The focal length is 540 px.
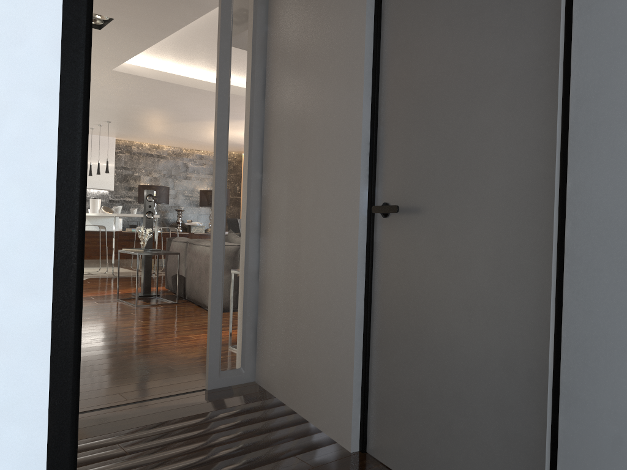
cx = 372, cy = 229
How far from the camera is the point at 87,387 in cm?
284

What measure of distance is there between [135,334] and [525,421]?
11.8ft

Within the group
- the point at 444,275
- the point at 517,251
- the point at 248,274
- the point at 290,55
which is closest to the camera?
the point at 517,251

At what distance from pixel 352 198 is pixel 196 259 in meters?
3.95

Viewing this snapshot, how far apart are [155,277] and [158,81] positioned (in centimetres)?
362

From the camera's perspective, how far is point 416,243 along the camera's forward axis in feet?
6.24

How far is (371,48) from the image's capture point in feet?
7.06

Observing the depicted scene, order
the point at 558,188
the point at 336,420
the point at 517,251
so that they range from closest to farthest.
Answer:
1. the point at 558,188
2. the point at 517,251
3. the point at 336,420

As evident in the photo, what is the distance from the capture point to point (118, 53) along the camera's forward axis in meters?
5.20

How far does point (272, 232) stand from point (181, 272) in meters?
3.79

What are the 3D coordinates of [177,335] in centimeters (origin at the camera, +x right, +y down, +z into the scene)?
(-153, 83, 423)

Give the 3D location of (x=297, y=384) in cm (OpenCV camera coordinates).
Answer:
(-36, 74, 257)

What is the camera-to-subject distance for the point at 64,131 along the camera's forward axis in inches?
17.9

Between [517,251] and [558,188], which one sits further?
[517,251]

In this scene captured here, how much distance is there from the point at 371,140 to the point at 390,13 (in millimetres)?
492

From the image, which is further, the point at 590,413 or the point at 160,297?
the point at 160,297

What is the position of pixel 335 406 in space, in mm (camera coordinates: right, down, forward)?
(-158, 741, 2253)

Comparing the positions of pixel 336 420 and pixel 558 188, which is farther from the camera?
pixel 336 420

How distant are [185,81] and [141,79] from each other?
0.48m

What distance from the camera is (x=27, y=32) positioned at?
1.35 ft

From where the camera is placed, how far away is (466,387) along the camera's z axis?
5.47 feet

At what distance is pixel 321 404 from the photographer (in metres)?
2.36

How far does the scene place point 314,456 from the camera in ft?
6.86
